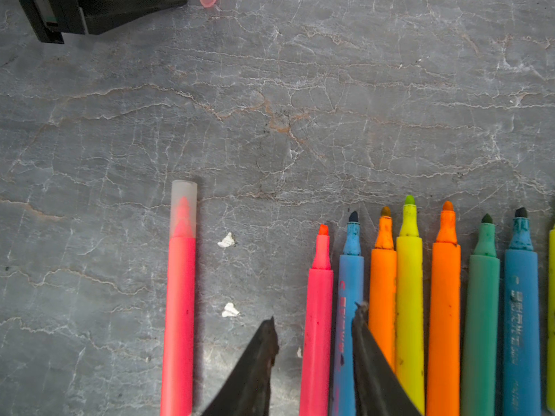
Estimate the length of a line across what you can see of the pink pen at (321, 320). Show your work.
Actual size: about 1.5 cm
Edge pixels: (305, 319), (331, 321)
Size in the image = sqrt((331 - 305)^2 + (321 - 319)^2) = 26 px
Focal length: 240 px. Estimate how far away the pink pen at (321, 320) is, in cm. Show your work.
Depth = focal length * actual size / size in the image = 240 * 1.5 / 26 = 13.8 cm
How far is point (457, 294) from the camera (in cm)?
13.3
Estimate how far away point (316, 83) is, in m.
0.183
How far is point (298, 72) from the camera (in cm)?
18.5
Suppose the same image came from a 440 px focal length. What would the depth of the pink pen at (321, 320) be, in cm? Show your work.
Depth = focal length * actual size / size in the image = 440 * 1.5 / 26 = 25.4 cm
